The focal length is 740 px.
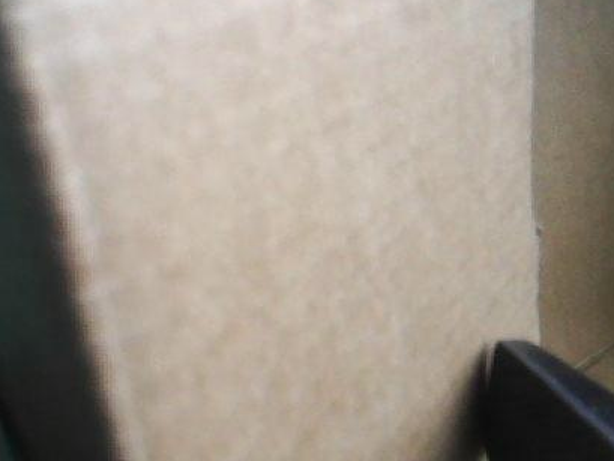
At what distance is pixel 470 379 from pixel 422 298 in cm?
2.2

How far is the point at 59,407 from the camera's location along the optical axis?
0.083 meters

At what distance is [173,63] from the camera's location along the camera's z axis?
0.230 feet

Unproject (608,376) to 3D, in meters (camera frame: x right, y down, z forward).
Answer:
(0.100, 0.049, 0.264)

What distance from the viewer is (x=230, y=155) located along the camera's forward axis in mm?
77

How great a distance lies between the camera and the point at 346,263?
9.5 cm

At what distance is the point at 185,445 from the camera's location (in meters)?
0.078

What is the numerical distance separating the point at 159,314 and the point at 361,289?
3.3 cm

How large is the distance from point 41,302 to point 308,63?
0.129 ft

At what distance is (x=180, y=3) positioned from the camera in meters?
0.070

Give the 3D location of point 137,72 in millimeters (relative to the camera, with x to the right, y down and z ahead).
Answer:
(-16, -15, 67)

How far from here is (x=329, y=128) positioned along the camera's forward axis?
89 millimetres

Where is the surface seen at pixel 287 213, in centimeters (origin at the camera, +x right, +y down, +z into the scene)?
(-0.2, -0.2, 8.5)

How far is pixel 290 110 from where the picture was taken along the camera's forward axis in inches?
3.27

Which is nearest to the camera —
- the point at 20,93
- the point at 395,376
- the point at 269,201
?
the point at 20,93

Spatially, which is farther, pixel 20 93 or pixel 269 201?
pixel 269 201

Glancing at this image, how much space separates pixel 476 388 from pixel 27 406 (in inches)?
2.76

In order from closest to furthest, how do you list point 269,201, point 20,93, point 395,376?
point 20,93
point 269,201
point 395,376

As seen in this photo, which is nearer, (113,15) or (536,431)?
(113,15)

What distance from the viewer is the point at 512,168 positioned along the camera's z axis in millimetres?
128

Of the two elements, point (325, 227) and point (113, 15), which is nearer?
point (113, 15)

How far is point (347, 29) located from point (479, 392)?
67 millimetres
